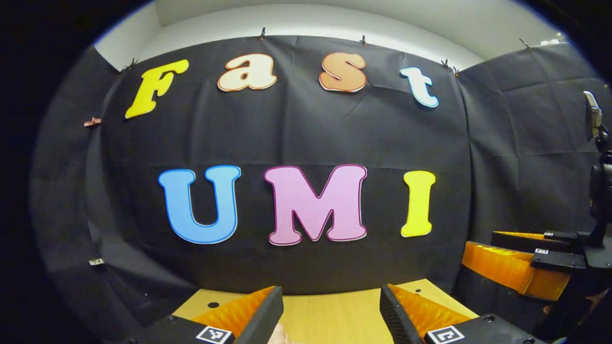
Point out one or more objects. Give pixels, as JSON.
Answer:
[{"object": "table", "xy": [346, 337]}]

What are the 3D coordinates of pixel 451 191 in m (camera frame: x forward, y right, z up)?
(0.776, 0.667, -0.084)

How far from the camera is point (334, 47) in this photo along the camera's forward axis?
815 mm

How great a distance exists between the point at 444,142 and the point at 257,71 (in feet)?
3.01

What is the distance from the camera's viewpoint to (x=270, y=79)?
0.78 m

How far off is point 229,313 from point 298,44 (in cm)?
108.6

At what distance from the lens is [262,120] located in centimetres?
77.5

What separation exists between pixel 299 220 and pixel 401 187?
1.432 feet

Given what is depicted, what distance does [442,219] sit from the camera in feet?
2.52

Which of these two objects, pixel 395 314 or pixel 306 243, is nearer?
pixel 395 314

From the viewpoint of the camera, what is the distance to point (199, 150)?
77.7cm

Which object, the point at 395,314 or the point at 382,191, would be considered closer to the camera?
the point at 395,314

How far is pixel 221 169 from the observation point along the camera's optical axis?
2.470 ft

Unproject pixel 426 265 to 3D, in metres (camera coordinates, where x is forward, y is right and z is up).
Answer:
(0.746, 0.556, -0.491)

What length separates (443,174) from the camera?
2.561ft

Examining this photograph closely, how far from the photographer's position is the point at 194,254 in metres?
0.76

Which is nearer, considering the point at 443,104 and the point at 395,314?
the point at 395,314

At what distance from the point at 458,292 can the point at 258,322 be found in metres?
1.30
